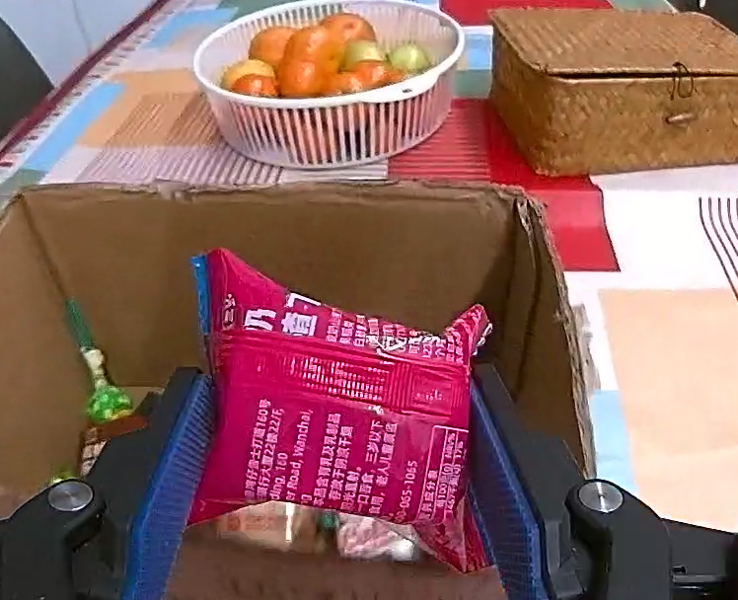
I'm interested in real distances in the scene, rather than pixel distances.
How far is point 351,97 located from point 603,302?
0.785ft

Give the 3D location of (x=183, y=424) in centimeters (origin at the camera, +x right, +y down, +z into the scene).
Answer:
(-2.9, 2.0, 9.1)

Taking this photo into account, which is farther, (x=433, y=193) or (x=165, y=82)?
(x=165, y=82)

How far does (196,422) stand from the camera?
97 mm

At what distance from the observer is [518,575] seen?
0.075 metres

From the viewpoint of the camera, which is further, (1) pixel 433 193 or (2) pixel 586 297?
(2) pixel 586 297

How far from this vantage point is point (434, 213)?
0.235 metres

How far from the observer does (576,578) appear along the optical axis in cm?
6.7

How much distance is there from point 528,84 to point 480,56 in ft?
0.726

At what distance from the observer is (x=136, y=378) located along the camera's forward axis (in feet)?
1.111

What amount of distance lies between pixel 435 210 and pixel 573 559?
0.584ft

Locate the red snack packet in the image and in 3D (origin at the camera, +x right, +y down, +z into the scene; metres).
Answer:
[340,406], at (-0.005, 0.018, 0.103)

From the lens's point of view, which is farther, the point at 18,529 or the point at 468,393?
the point at 468,393

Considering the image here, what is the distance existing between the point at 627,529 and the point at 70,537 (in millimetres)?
70

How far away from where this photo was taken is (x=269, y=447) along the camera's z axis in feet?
0.336

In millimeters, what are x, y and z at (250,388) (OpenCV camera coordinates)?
(-20, 16, 104)

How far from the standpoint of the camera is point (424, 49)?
1.961ft

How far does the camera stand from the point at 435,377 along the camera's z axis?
0.106 m
